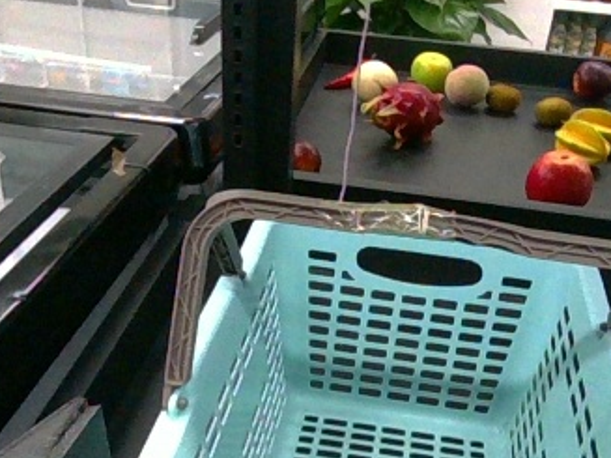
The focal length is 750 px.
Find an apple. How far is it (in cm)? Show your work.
Location: (561, 174)
Edges: (528, 172), (593, 180)
Size in the image = sqrt((593 - 528)**2 + (180 - 172)**2) = 65 px
Physical size ~ 9.6 cm
Distance from the camera = focal length * physical size / size in the image = 750 * 9.6 / 65 = 110.8 cm
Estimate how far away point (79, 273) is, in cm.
68.9
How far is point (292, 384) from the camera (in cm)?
72.4
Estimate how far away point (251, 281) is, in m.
0.574
